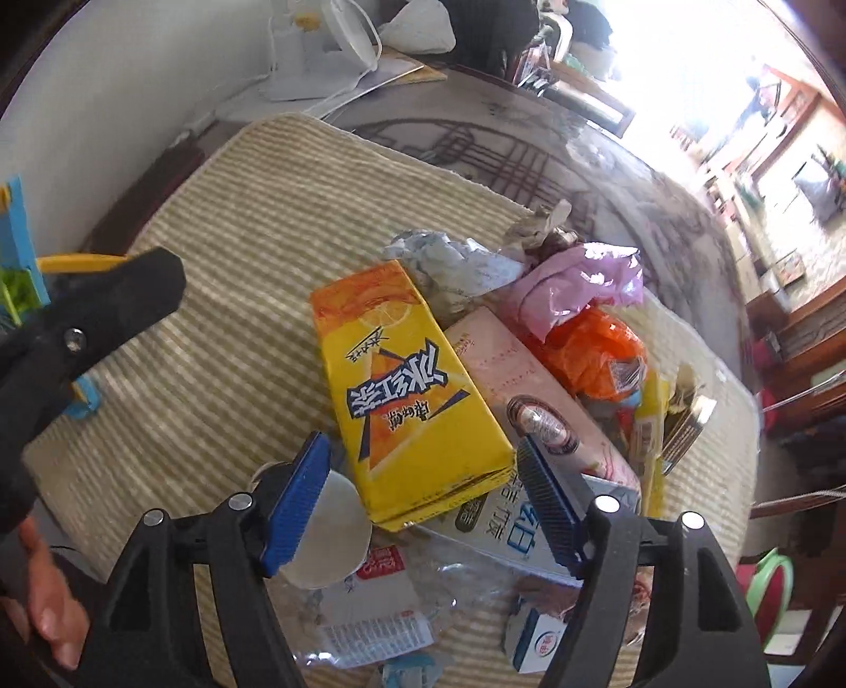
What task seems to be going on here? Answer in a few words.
Picking up or sorting rubbish
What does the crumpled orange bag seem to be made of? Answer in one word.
Plastic
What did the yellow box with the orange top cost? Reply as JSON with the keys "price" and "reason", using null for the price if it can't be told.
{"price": null, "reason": "The photo doesn't show what it cost."}
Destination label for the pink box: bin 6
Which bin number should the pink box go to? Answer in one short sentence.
The pink box should go to bin 6.
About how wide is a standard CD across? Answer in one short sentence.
A standard CD is about 12 centimetres across.
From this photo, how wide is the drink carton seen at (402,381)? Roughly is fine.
About 6 centimeters.
